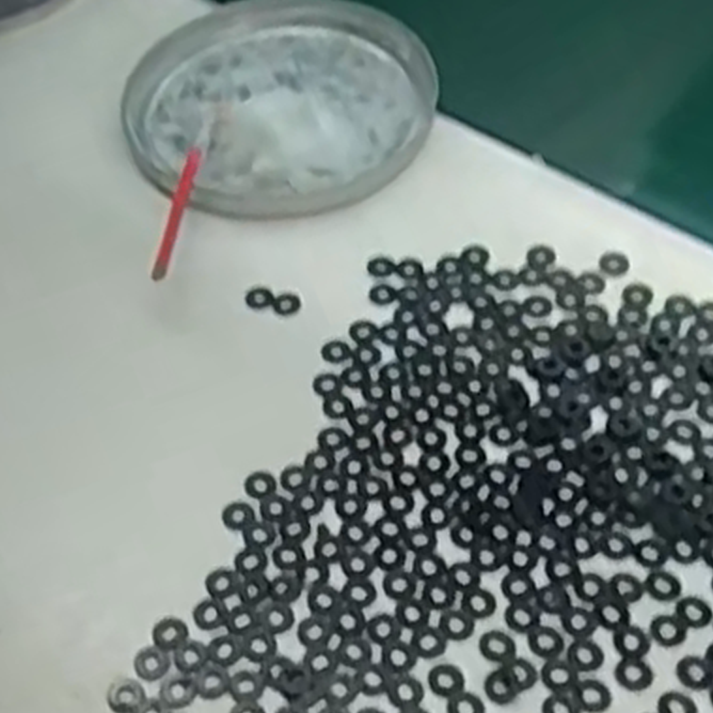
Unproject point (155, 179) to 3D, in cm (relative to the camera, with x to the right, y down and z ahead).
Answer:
(-8.0, -6.9, 46.3)

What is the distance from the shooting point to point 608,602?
0.350m

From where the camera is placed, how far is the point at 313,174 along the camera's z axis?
0.473m

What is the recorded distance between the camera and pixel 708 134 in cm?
78.1

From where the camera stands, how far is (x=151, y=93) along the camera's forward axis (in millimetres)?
504

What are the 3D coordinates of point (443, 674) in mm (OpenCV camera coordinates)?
(25, 92, 335)

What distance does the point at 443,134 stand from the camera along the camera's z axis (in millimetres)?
487

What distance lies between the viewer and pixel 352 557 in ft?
1.185

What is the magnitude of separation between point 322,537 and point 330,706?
57mm

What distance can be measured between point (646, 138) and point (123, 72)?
0.393m

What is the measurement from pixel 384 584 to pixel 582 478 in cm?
7.4

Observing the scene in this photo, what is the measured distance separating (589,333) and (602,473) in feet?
0.193

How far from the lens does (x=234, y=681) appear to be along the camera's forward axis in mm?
334

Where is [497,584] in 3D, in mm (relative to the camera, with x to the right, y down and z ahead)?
(43, 69, 355)

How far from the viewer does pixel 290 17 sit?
0.535 meters

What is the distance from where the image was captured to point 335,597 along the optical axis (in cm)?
35.3
